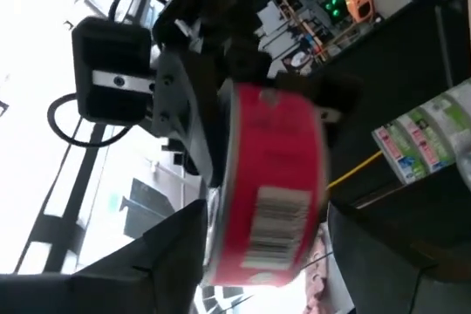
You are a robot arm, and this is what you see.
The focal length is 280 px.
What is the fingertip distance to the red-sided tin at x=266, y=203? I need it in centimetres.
0.6 centimetres
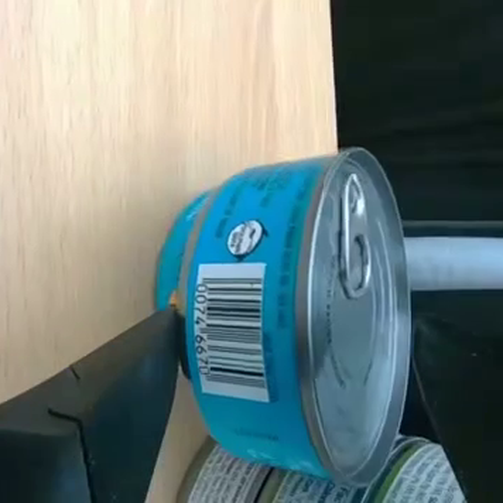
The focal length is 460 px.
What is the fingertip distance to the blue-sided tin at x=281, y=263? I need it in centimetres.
1.8 centimetres
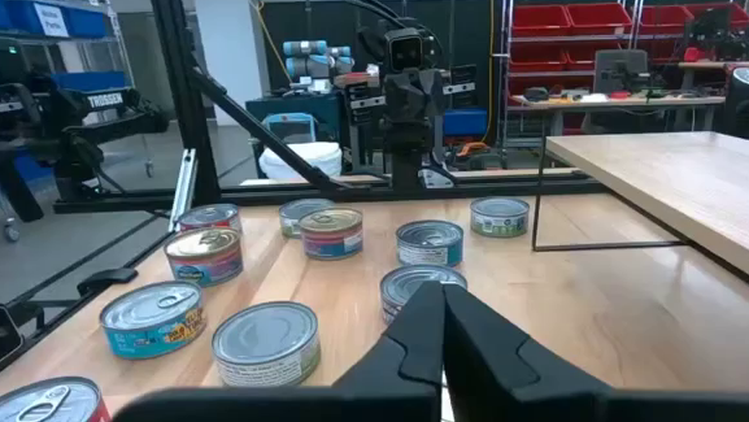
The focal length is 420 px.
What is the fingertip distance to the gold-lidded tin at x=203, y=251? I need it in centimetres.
44.1 centimetres
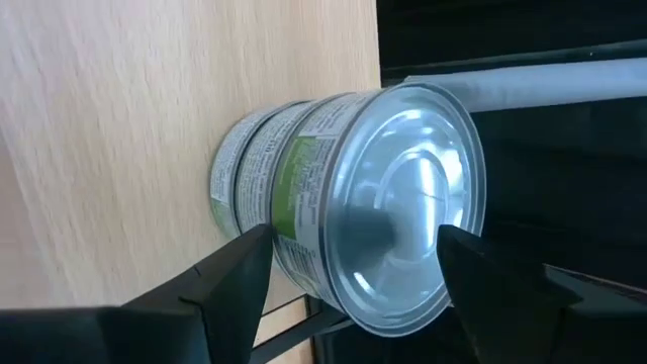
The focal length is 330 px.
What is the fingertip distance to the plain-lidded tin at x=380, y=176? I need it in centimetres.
2.3 centimetres
